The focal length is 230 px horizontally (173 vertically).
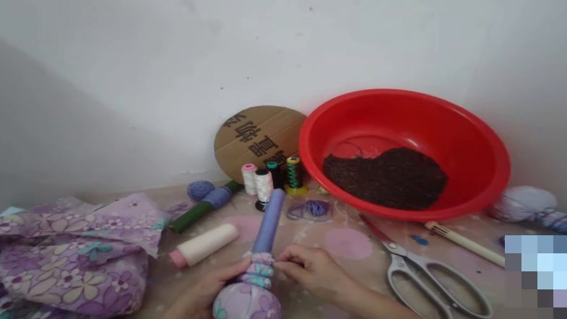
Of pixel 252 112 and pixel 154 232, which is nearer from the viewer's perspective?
pixel 154 232

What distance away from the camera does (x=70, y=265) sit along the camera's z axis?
25.1cm

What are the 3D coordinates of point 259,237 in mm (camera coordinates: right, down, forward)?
(-39, 164, 354)

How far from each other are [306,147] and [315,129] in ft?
0.21

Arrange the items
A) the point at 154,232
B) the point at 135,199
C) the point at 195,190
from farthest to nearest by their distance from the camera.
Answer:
the point at 195,190 > the point at 135,199 > the point at 154,232

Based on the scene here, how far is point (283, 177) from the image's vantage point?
0.58 meters

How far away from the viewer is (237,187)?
61.0 cm

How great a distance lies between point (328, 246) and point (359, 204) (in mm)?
117

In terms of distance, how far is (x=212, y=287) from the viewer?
26.7 centimetres

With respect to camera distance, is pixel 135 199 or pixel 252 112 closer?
pixel 135 199

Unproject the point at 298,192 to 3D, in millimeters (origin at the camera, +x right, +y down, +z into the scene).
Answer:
(36, 112, 587)

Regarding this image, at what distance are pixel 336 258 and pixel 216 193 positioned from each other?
31.4 centimetres

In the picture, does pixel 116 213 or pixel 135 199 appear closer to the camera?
pixel 116 213

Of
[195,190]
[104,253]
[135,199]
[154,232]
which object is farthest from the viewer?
[195,190]

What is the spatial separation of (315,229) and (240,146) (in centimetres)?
31.2

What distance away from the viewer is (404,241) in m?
0.43

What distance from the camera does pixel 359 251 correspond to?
41.0 cm

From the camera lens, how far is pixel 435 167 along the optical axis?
0.58 metres

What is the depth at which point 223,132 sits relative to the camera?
567 mm

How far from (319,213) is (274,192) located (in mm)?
120

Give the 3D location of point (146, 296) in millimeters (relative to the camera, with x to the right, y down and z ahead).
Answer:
(-209, 279, 322)

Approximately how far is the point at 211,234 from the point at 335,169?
0.34 metres

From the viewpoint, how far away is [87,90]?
5.328ft
